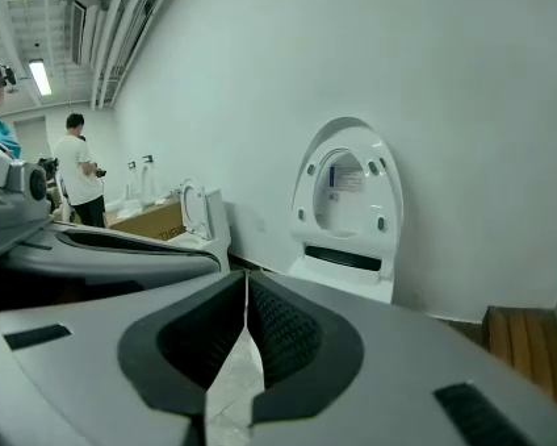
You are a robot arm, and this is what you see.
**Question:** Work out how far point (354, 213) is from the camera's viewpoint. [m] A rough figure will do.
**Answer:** 0.79

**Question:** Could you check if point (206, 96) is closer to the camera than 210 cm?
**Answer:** yes

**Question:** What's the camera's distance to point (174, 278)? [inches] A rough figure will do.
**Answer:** 3

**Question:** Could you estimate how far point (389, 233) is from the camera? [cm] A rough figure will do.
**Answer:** 63

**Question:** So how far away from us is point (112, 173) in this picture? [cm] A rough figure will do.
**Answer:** 337

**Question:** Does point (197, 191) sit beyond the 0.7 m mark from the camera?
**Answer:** yes

